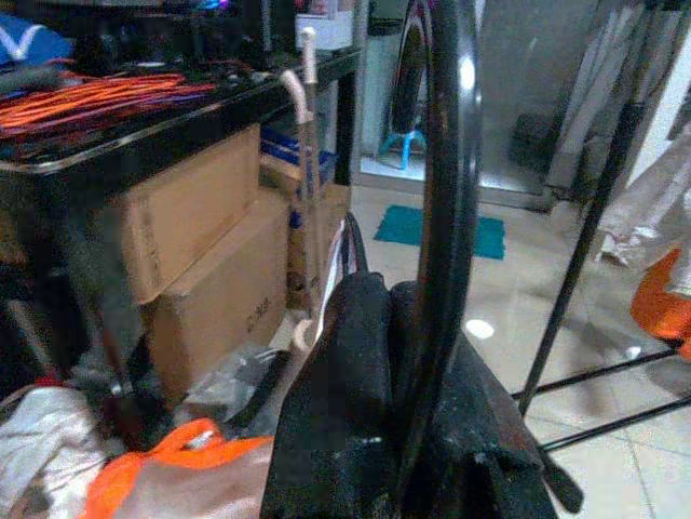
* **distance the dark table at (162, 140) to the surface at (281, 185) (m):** 0.501
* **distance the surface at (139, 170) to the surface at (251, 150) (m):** 0.401
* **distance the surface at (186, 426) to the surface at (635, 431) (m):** 1.002
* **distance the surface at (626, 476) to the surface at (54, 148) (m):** 1.195
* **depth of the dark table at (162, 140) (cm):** 68.0
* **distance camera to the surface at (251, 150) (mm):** 1020
